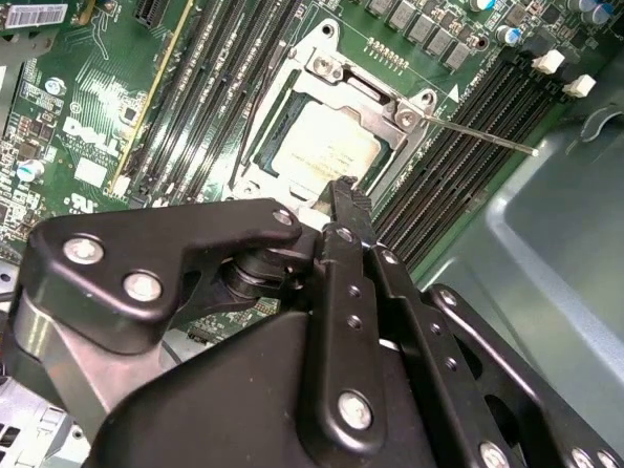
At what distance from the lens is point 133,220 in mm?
85

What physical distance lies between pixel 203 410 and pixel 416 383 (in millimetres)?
45

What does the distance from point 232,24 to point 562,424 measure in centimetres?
17.8

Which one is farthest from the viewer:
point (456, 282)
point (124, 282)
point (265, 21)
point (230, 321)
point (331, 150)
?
point (230, 321)

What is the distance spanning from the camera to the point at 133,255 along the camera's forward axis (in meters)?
0.076

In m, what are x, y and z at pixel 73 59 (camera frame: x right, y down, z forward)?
(-0.104, -0.077, 0.179)

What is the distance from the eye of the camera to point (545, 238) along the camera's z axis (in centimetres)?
18.5

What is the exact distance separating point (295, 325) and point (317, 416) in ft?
0.088

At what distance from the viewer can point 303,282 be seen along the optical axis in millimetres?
116

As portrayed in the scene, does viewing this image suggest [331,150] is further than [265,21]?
Yes

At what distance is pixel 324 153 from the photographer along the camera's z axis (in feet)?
0.649

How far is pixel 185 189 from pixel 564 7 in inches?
7.57

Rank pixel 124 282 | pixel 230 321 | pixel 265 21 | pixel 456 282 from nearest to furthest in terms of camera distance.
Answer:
pixel 124 282 → pixel 265 21 → pixel 456 282 → pixel 230 321

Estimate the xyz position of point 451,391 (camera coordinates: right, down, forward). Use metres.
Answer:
(0.027, 0.030, 0.079)

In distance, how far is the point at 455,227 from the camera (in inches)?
9.01

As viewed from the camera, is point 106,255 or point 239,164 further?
point 239,164

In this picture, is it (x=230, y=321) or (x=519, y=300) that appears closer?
(x=519, y=300)

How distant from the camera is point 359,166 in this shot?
0.202 meters

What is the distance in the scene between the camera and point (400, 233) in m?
0.228

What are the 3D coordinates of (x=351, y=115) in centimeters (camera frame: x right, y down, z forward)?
(1.8, -5.4, 19.1)

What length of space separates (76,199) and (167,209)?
14.8cm

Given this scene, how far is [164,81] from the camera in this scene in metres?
0.184

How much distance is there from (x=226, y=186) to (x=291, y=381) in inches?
5.94
